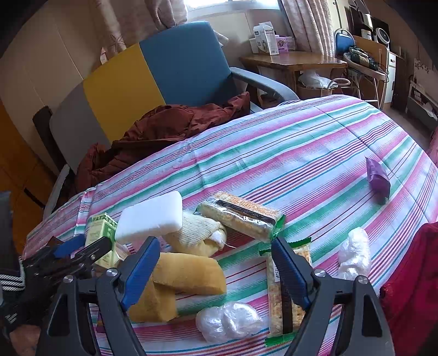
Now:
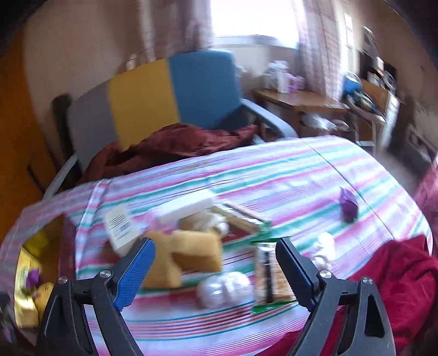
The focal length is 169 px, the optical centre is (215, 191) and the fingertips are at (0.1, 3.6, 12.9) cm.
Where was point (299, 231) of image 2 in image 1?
[322, 225]
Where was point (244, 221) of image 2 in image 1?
[247, 224]
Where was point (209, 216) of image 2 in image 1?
[200, 225]
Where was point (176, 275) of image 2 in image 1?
[167, 306]
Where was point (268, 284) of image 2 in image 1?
[285, 312]
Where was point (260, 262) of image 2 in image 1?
[273, 281]
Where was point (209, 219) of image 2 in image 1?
[201, 229]
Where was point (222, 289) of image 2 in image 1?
[224, 325]
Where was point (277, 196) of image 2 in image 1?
[288, 176]
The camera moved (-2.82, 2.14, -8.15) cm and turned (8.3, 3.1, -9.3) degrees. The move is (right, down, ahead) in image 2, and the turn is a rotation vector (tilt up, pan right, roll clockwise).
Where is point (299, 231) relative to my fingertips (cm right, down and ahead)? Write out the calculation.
Match in image 1: (322, 225)
Lens distortion: large, but it has little effect on this depth
With the camera's turn undone = (322, 225) rotated by (-8.3, -3.1, 9.3) degrees = (305, 267)
Parallax in y = 267 - 231 = 36 px
Pixels from centre = 267 - 191 = 76 px
Depth = (focal length × move down - pixels from centre × move ahead) / parallax = (169 × 2.14 - 76 × (-8.15)) / 36 = (361.66 - (-619.4)) / 36 = 981.06 / 36 = 27.3 cm
Right of the camera ≈ 15.3 cm
Down from the camera ≈ 7.3 cm
Offset = (right, down, depth) - fingertips = (15.3, 7.3, 27.3) - (0.1, 3.6, 12.9) = (15.2, 3.7, 14.4) cm
Between the fingers? no
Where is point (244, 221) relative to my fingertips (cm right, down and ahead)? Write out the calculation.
Match in image 1: (247, 224)
Lens distortion: small
With the camera's turn undone = (247, 224) rotated by (-8.3, -3.1, 9.3) degrees = (231, 254)
Parallax in y = 254 - 221 = 33 px
Pixels from centre = 254 - 191 = 63 px
Depth = (focal length × move down - pixels from centre × move ahead) / parallax = (169 × 2.14 - 63 × (-8.15)) / 33 = (361.66 - (-513.45)) / 33 = 875.11 / 33 = 26.5 cm
Right of the camera ≈ 4.8 cm
Down from the camera ≈ 4.9 cm
Offset = (right, down, depth) - fingertips = (4.8, 4.9, 26.5) - (0.1, 3.6, 12.9) = (4.7, 1.3, 13.6) cm
Between the fingers? no
